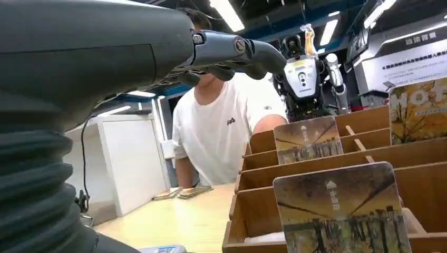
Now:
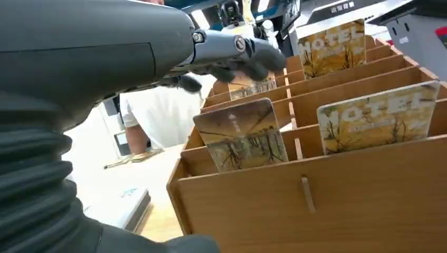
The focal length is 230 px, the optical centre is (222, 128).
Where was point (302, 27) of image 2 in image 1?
[370, 60]
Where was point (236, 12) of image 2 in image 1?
[298, 46]
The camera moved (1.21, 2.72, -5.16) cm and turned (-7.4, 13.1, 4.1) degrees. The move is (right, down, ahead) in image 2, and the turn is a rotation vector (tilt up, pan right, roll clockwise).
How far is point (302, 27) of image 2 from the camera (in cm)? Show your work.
Match in image 1: (370, 60)
Lens distortion: small
With the camera's turn undone = (370, 60) rotated by (7.4, -13.1, -4.1) degrees = (303, 27)
Parallax in x = 303 - 302 = 1 px, too small to triangulate
Depth by eye: about 651.9 cm
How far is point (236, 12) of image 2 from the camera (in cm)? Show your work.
Match in image 1: (298, 46)
Lens distortion: small
With the camera's turn undone = (298, 46) rotated by (7.4, -13.1, -4.1) degrees = (238, 12)
Parallax in x = 238 - 236 = 2 px, too small to triangulate
Depth by eye: about 212.4 cm
